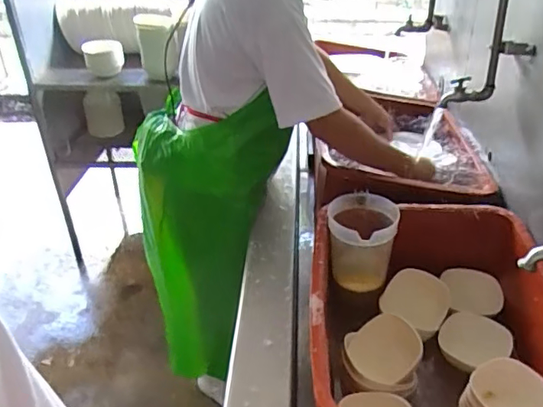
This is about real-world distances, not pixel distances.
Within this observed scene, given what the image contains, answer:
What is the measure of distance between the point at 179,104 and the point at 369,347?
0.760m

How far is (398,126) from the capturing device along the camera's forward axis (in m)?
1.594

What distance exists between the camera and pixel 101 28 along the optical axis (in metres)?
2.272

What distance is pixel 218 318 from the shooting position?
157.9 centimetres

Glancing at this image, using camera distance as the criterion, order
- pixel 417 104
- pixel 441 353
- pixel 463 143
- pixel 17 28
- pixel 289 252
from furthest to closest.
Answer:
1. pixel 17 28
2. pixel 417 104
3. pixel 463 143
4. pixel 289 252
5. pixel 441 353

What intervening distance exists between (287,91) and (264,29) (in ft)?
0.437

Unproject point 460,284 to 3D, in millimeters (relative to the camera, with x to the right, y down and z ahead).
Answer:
(411, 177, 1106)

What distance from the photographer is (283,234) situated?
1.224m

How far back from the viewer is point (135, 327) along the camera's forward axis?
6.990 feet

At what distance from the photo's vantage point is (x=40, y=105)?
2.114 metres

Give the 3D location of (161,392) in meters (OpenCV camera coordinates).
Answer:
(-0.385, 0.670, 1.926)

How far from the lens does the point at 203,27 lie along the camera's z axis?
3.786 ft

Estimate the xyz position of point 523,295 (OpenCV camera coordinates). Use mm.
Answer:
(495, 181, 989)

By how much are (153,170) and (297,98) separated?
0.464 metres

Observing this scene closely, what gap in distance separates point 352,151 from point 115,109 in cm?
138.9

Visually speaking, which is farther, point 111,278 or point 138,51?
point 111,278

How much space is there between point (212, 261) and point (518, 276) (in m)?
0.813

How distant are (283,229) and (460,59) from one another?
3.098 feet

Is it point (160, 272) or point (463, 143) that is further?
point (160, 272)

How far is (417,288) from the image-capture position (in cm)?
110.1

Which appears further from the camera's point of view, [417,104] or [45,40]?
[45,40]

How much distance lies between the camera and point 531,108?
1.117 metres

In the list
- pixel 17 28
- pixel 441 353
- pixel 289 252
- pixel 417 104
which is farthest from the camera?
pixel 17 28
